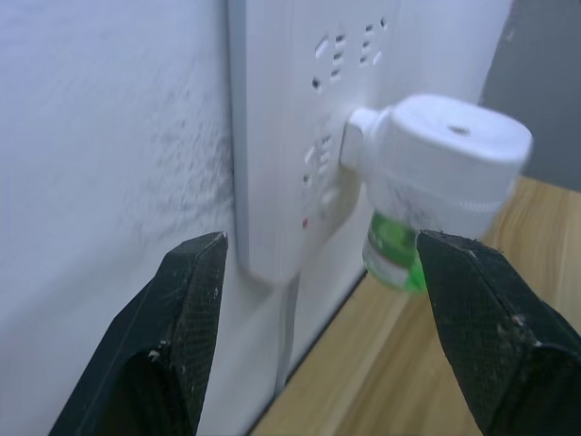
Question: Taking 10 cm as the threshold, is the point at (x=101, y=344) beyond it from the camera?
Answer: no

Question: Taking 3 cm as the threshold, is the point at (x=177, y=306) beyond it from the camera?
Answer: yes

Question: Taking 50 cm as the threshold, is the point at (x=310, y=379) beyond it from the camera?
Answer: no

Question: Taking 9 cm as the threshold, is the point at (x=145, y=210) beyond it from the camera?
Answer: yes

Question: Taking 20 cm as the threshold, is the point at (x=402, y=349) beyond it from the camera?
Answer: yes

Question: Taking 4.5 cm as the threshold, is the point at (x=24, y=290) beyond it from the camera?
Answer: yes

